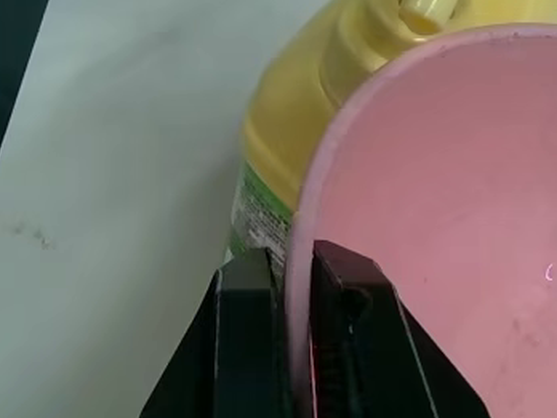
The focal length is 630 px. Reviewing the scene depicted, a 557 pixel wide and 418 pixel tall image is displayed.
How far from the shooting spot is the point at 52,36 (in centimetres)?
31.6

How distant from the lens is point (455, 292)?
0.141m

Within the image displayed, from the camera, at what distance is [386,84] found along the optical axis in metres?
0.100

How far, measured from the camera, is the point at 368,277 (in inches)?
3.06

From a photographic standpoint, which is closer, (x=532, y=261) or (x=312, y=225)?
(x=312, y=225)

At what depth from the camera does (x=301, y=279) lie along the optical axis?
8.3 centimetres

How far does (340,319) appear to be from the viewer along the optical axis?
73 mm

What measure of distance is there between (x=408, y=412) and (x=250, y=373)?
0.65 inches

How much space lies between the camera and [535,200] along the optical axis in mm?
145

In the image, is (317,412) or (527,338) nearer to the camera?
(317,412)

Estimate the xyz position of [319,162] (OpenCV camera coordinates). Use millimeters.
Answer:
(6, -7, 89)

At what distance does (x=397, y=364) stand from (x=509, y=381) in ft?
0.274

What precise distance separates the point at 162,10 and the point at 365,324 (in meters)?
0.303

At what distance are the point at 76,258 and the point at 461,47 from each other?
19.1 cm

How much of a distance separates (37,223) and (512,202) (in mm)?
192

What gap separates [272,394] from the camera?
0.064 metres

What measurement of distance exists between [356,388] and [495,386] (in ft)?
0.275

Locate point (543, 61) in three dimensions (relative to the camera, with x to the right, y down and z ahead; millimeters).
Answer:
(52, -29, 126)

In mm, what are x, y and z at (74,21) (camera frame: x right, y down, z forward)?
(-106, -97, 325)

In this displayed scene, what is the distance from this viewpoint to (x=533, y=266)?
147 mm
